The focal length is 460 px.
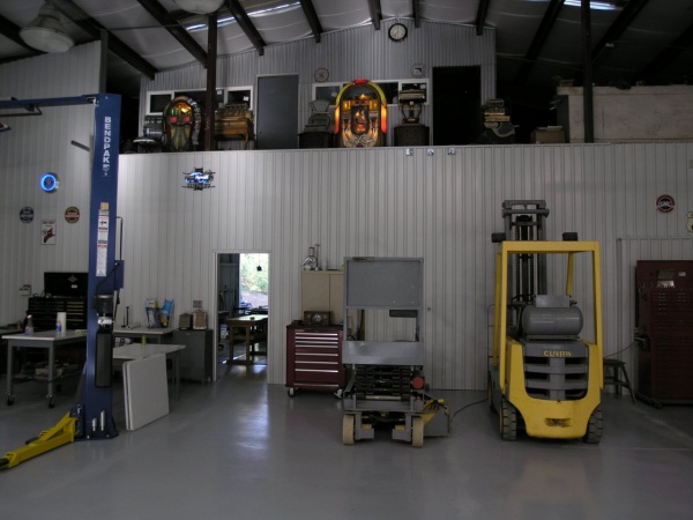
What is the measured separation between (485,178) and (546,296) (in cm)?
274

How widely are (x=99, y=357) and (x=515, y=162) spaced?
593cm

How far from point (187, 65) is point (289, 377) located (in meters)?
6.75

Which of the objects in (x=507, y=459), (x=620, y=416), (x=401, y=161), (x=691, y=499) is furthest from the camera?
(x=401, y=161)

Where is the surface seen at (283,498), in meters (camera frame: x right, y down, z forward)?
(-0.46, 1.74, 3.36)

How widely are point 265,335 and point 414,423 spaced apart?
556 centimetres

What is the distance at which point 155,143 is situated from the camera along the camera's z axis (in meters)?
7.88

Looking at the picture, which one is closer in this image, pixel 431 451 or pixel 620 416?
pixel 431 451

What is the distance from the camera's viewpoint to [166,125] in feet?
26.3

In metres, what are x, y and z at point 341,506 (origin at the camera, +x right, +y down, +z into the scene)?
(-0.04, 1.74, 3.25)

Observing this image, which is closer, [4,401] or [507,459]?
[507,459]

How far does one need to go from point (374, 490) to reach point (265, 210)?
4747mm

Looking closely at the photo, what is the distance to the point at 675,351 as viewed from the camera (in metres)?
5.88

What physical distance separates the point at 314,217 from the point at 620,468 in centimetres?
493

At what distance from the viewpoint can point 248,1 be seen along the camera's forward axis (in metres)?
7.70

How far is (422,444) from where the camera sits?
443cm

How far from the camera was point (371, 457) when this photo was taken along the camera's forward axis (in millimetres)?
4195

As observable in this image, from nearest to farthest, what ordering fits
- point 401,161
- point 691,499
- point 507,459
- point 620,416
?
point 691,499
point 507,459
point 620,416
point 401,161

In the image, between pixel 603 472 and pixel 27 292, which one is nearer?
pixel 603 472

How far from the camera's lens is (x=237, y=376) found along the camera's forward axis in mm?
7535

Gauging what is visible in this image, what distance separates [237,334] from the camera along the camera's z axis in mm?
9633

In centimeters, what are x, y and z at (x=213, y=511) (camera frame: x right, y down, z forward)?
(-92, 173, 317)

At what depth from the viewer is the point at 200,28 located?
26.6 ft
